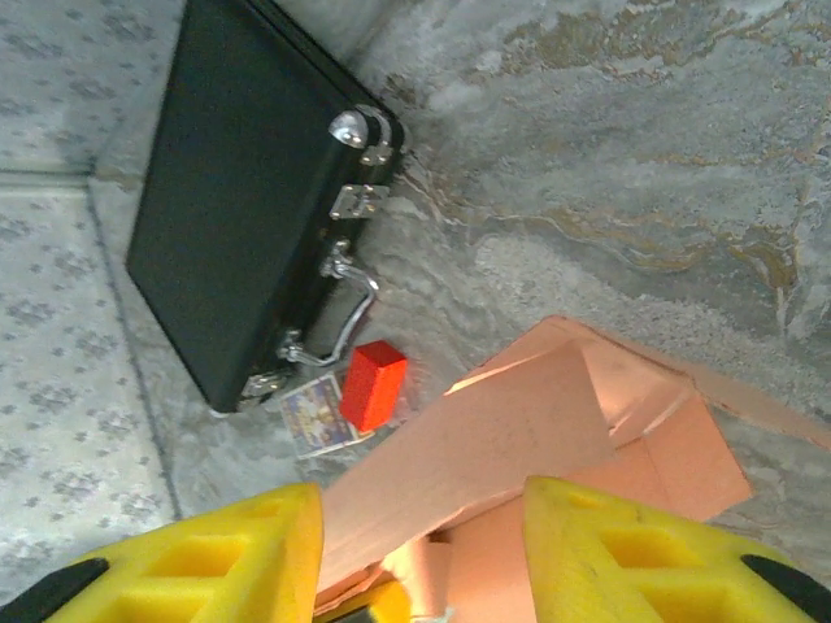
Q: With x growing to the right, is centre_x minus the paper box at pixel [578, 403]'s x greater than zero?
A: No
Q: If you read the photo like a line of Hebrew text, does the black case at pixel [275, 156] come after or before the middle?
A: After
